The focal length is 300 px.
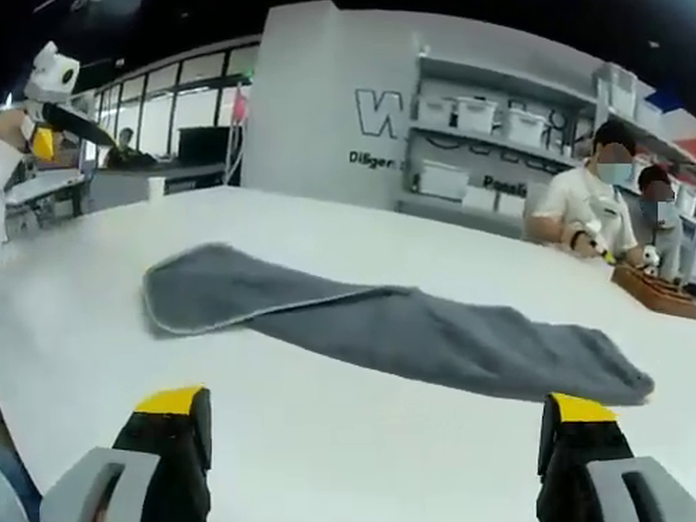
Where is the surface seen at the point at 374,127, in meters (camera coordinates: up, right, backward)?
(1.272, 0.244, -2.640)

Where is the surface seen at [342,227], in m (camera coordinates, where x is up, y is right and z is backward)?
(0.090, -0.015, -0.808)

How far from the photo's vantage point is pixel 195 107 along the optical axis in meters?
3.586

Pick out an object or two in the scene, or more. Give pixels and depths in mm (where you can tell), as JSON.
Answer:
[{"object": "tray", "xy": [661, 292]}, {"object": "towel", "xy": [393, 326], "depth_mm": 349}]

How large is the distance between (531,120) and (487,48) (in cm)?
109.4

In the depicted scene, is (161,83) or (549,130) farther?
(161,83)

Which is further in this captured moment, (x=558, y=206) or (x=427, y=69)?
(x=427, y=69)

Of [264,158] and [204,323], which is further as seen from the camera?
[264,158]

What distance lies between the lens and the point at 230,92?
3.392m

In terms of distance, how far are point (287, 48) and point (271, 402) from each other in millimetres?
3281

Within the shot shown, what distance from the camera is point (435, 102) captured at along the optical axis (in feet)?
6.562

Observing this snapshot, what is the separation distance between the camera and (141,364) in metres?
0.230

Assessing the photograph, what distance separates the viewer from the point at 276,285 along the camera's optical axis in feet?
1.365

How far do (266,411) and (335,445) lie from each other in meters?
0.064

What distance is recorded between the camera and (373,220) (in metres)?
0.955

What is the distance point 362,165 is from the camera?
278.3 cm

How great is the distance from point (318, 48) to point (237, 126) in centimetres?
113.8

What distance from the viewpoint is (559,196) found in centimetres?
100.1
